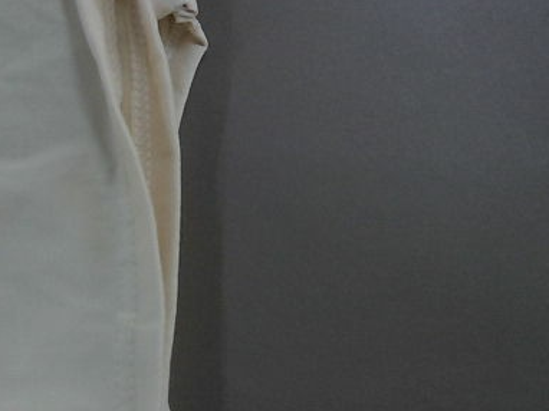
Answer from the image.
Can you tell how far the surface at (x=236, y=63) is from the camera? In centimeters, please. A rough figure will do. 25cm.
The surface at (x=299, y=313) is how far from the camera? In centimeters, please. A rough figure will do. Around 23cm.
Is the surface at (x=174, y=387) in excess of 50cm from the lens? no
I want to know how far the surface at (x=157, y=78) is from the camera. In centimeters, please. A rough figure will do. About 24cm.
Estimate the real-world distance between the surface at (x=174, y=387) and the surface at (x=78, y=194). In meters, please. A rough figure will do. Around 0.08m.
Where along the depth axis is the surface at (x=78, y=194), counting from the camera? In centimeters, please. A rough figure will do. 24cm from the camera.
